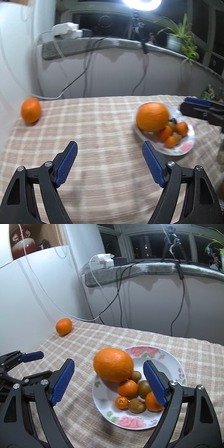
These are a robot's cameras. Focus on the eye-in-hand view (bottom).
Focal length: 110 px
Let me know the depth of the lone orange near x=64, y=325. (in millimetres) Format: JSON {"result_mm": 393}
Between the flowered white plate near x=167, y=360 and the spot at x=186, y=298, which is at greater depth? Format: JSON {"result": "spot at x=186, y=298"}
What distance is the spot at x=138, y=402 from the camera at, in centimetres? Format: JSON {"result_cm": 15}
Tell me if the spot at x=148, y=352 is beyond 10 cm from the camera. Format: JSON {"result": true}
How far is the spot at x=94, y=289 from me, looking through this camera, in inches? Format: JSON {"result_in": 20}
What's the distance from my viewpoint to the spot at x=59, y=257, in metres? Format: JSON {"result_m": 0.36}
